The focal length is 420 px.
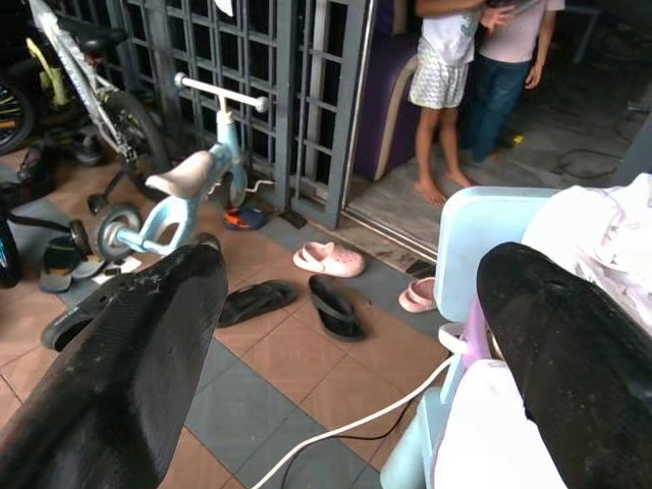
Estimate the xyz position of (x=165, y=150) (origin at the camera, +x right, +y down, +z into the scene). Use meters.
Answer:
(-0.487, -0.282, 1.223)

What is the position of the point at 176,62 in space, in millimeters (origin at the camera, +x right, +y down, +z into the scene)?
(-531, -638, 1425)

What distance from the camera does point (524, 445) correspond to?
0.281 meters

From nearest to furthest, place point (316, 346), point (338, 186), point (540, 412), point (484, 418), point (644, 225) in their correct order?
point (540, 412), point (484, 418), point (644, 225), point (316, 346), point (338, 186)

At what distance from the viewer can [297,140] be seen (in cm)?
129.0

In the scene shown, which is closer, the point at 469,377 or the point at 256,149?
the point at 469,377

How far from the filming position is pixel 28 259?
1.151 m

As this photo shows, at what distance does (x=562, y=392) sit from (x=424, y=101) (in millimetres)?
1476

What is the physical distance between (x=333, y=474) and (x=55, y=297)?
2.732 ft

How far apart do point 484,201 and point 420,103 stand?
1083 mm

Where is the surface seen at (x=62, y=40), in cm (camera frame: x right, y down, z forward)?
(-82.4, -63.4, 126.0)

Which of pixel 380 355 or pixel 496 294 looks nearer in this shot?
pixel 496 294

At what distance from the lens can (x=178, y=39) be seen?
4.510 ft

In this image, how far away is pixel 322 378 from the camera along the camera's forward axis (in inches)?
38.93

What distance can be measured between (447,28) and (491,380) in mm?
1282

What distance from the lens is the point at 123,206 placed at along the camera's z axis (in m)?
1.149

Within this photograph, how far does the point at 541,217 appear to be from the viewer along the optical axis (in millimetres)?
439

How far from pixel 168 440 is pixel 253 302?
104.6 centimetres

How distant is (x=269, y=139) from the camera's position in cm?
132.8

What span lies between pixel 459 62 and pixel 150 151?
1042mm

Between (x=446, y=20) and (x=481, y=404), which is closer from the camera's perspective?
(x=481, y=404)

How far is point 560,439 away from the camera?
73mm

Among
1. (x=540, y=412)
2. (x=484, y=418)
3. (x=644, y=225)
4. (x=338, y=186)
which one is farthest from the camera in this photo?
(x=338, y=186)
